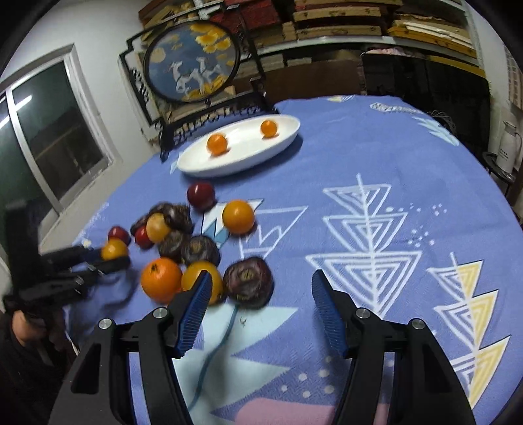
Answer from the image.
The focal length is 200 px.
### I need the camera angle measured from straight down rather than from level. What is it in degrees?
52

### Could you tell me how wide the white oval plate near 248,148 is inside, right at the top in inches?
9.7

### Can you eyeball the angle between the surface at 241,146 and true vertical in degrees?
87

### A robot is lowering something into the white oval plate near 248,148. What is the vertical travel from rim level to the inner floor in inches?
1.3

